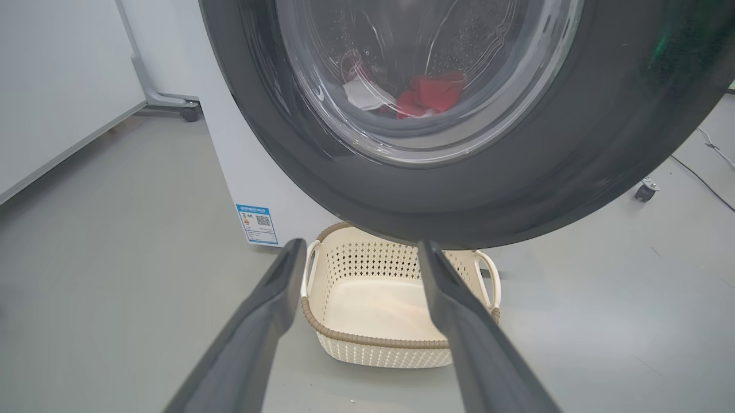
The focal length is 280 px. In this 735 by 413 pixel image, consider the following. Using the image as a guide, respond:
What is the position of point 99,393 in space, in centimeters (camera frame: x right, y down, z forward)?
(-40.3, 25.4, 39.7)

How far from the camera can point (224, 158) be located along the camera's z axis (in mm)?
456

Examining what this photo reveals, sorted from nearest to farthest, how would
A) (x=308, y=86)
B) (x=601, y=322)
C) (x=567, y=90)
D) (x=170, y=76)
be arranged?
(x=567, y=90) → (x=308, y=86) → (x=601, y=322) → (x=170, y=76)

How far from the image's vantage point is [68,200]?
700 mm

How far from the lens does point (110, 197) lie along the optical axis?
0.72 metres

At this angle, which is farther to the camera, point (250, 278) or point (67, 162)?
point (67, 162)

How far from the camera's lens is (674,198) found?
89.1 centimetres

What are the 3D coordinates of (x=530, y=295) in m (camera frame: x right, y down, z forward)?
(0.345, 0.150, 0.582)

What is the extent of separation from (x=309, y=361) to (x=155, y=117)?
1.17 m

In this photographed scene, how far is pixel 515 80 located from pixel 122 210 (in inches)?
35.06

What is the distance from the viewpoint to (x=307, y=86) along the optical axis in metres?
0.37

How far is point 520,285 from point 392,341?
1.286 feet

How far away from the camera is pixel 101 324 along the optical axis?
473mm

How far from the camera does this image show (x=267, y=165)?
17.97 inches

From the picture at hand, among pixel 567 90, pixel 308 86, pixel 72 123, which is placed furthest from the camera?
pixel 72 123

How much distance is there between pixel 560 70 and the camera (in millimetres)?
298

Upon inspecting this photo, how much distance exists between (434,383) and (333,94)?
468mm

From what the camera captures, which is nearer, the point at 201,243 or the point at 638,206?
the point at 201,243

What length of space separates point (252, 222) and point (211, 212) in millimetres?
225

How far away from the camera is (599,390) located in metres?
0.45

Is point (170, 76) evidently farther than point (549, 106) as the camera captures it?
Yes

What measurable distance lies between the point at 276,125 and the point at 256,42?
0.10m

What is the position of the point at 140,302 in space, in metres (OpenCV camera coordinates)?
(-0.425, 0.147, 0.511)
